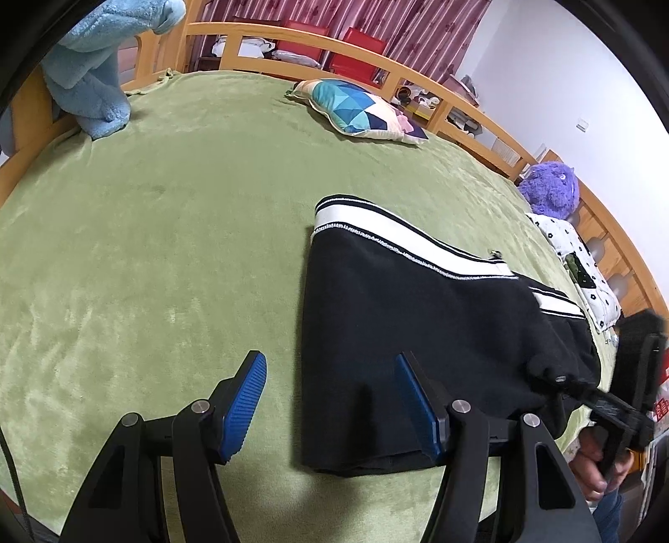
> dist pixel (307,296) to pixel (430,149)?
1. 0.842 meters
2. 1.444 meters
1
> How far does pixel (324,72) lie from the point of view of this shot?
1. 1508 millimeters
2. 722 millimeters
2
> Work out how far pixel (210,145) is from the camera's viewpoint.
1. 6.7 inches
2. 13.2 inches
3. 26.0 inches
2
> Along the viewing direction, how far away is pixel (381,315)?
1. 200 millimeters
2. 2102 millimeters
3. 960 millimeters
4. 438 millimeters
1
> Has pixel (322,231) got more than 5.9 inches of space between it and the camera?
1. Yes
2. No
1
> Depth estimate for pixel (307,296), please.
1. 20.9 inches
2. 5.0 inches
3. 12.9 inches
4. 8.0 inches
4
